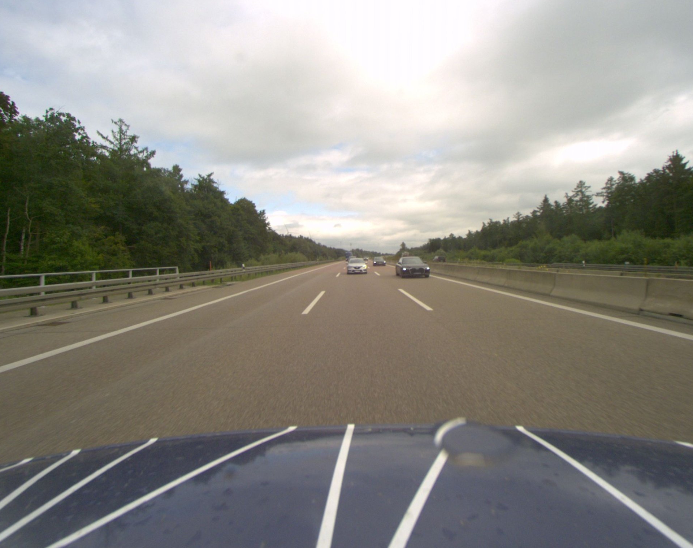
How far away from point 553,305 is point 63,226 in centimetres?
4638

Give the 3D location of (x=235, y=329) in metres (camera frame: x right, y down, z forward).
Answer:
(-2.66, 1.33, 8.03)

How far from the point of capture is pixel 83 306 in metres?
12.1

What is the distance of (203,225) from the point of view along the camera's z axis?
6805 centimetres

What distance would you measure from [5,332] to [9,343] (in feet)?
3.99

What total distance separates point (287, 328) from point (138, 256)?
52.6m

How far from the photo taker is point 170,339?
290 inches

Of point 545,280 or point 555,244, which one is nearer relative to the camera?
point 545,280

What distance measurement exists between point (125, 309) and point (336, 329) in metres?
8.83

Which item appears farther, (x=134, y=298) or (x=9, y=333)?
(x=134, y=298)

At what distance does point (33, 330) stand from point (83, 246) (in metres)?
35.1

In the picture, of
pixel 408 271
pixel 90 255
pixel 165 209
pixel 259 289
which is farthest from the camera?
pixel 165 209

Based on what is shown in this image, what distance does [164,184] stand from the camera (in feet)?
180

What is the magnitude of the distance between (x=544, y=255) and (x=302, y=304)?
3149 inches

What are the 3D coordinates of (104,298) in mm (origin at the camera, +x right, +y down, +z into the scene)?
(-8431, 848, 11652)

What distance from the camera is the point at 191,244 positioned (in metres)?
58.1

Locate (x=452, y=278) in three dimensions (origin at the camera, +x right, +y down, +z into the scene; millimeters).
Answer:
(6978, 279, 21575)

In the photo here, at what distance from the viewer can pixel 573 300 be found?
10.00 m

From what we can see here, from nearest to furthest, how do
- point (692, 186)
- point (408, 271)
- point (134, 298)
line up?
point (134, 298) → point (408, 271) → point (692, 186)

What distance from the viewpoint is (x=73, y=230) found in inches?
1445

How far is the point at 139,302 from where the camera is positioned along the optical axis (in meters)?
13.3

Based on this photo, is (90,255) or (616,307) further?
(90,255)

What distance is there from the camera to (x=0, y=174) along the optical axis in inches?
1552
